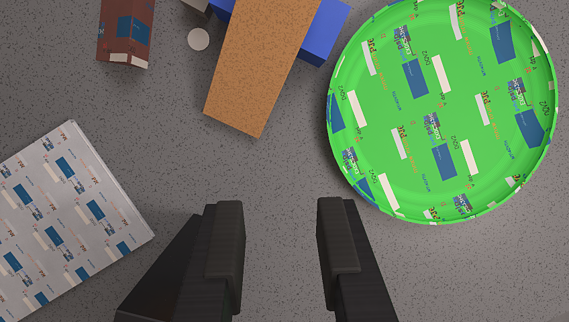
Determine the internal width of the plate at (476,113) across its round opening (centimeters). 22.6 centimeters
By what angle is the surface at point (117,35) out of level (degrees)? 44°
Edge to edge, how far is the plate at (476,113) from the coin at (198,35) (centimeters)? 12.7 centimeters
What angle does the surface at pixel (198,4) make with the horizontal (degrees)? 1°
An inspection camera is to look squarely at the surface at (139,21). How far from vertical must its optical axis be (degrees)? 90°
